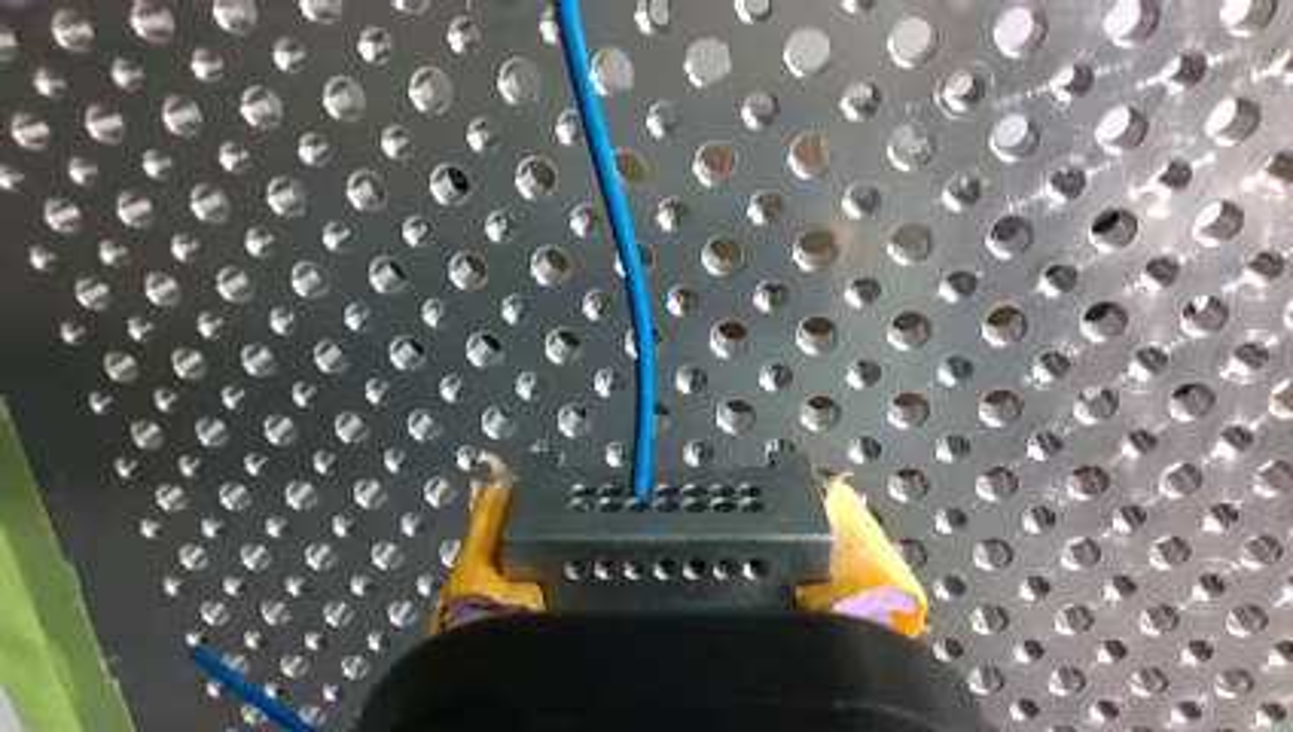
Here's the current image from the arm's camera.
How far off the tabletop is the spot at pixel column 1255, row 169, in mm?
0 millimeters
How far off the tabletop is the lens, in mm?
198 millimeters
